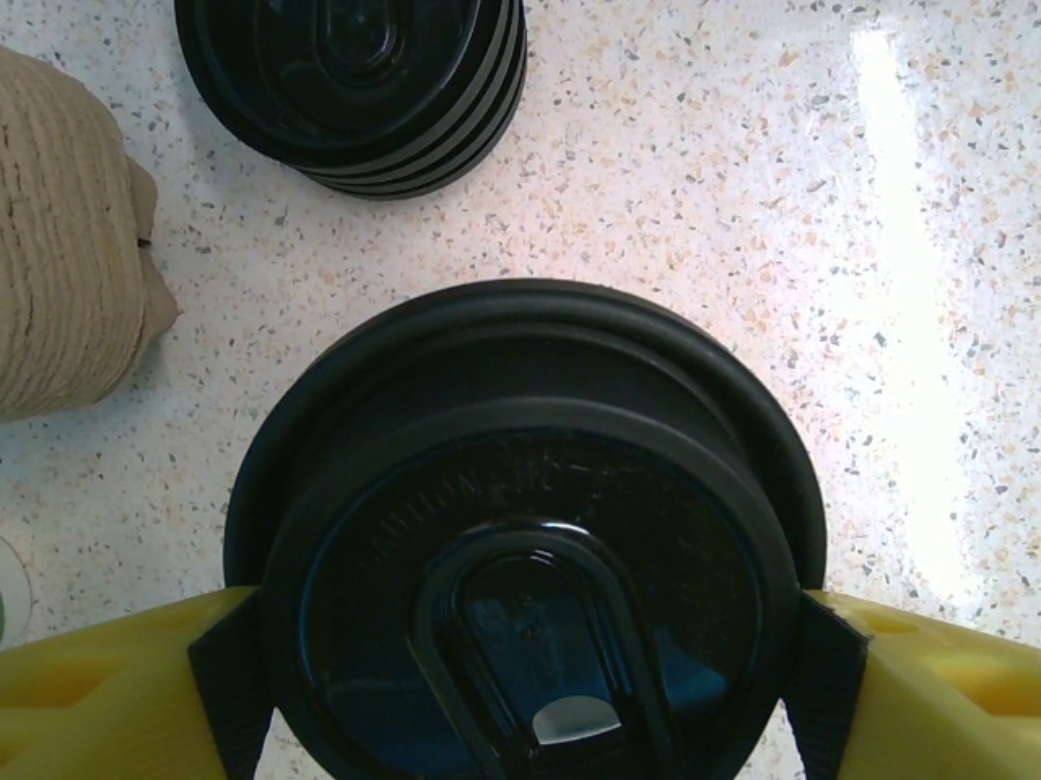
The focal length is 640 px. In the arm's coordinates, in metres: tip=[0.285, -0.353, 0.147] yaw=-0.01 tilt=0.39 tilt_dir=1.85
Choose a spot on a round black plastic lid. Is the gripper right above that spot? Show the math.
Round black plastic lid: at (521, 537)
Going straight down, the gripper lands at: (529, 621)
Error right in the image ≈ 0.000 m
Error up in the image ≈ 0.017 m
Image right, in the arm's axes = (cos(yaw), sin(yaw)) = (cos(-0.01), sin(-0.01)) = (1.000, -0.010)
Image up, in the arm's axes = (-sin(yaw), cos(yaw)) = (0.010, 1.000)
Move = error right × image right + error up × image up = 0.000 × (1.000, -0.010) + 0.017 × (0.010, 1.000) = (0.000, 0.017) m
New position = tip + move = (0.285, -0.353) + (0.000, 0.017) = (0.285, -0.336) m
Distance to move = √(0.000² + 0.017²) = 0.017 m
Lined up (within 0.02 m)? 0.017 < 0.02, so yes
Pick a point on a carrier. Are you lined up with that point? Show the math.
Carrier: at (65, 244)
Going straight down, the gripper lands at: (529, 621)
Error right in the image ≈ -0.127 m
Error up in the image ≈ 0.065 m
Image right, in the arm's axes = (cos(yaw), sin(yaw)) = (cos(-0.01), sin(-0.01)) = (1.000, -0.010)
Image up, in the arm's axes = (-sin(yaw), cos(yaw)) = (0.010, 1.000)
Move = error right × image right + error up × image up = -0.127 × (1.000, -0.010) + 0.065 × (0.010, 1.000) = (-0.126, 0.066) m
New position = tip + move = (0.285, -0.353) + (-0.126, 0.066) = (0.159, -0.287) m
Distance to move = √((-0.126)² + 0.066²) = 0.142 m
Lined up (within 0.02 m)? 0.142 ≥ 0.02, so no
